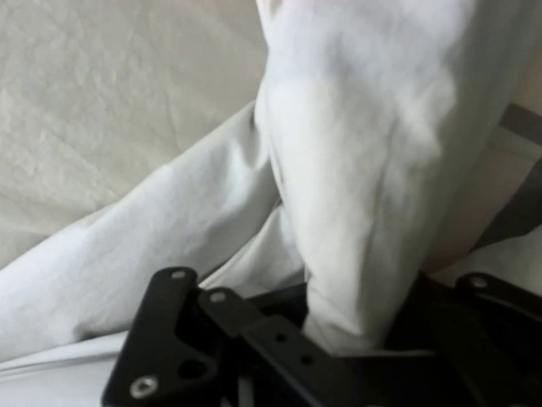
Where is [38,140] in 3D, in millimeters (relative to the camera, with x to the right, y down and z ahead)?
(-81, -22, 146)

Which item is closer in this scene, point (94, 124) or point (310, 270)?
point (310, 270)

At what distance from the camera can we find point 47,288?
160mm

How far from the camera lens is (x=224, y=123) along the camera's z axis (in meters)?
0.149

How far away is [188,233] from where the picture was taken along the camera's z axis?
152 mm

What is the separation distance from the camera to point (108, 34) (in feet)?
0.443

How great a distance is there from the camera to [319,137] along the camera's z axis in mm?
108

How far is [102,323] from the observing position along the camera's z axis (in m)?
0.165

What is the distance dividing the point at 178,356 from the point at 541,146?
153 mm

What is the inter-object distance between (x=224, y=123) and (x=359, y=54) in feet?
0.191

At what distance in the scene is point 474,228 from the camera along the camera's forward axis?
171 millimetres

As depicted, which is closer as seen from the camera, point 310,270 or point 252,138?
point 310,270

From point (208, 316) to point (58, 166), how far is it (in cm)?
8.7

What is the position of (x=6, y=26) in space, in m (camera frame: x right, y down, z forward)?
(-0.082, -0.055, 0.131)

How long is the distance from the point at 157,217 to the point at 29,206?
5.0 cm

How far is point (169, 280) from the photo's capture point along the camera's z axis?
0.123 m

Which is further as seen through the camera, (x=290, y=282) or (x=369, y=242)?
(x=290, y=282)

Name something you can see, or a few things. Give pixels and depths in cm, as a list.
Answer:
- bunched beddings (358, 198): 10.4 cm
